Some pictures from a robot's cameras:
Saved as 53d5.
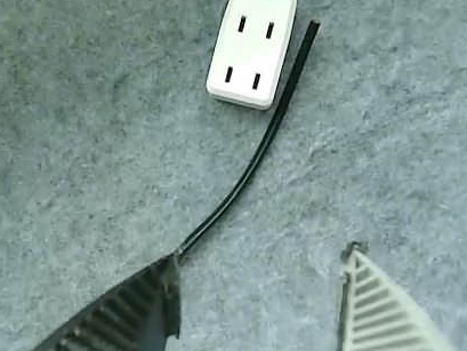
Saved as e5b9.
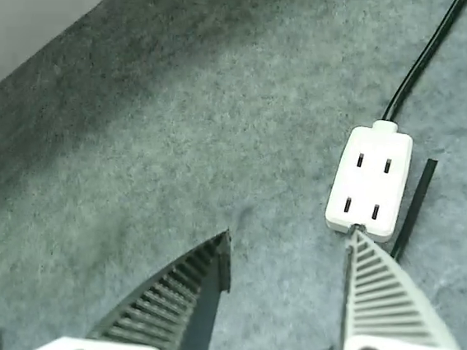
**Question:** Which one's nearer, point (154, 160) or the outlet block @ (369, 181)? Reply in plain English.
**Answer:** The outlet block @ (369, 181), I think.

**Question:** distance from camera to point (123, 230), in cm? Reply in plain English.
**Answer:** The depth is 23.0 cm.

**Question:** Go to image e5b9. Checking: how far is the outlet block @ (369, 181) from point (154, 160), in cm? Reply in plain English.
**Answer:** They're about 13.2 cm apart.

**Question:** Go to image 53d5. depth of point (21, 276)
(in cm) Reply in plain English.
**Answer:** Estimated at 26.1 cm.

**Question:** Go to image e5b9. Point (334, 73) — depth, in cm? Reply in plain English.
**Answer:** 20.6 cm from the camera.

